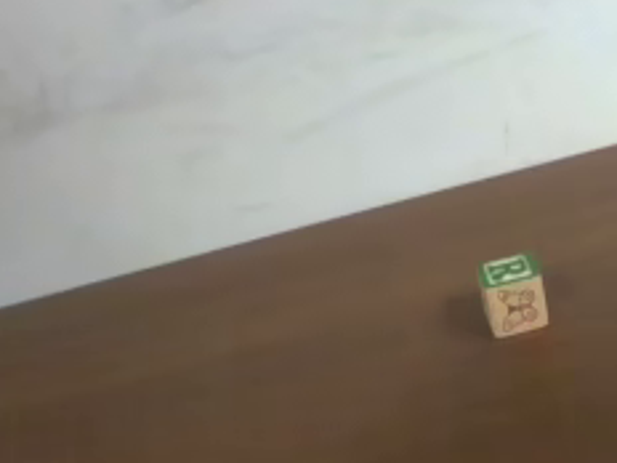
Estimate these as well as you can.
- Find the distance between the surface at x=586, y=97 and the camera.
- approximately 0.607 m
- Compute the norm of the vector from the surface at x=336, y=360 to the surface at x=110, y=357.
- approximately 0.155 m
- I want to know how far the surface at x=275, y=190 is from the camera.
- approximately 0.628 m
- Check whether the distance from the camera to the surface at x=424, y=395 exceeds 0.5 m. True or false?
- false
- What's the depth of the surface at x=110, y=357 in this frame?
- approximately 0.545 m
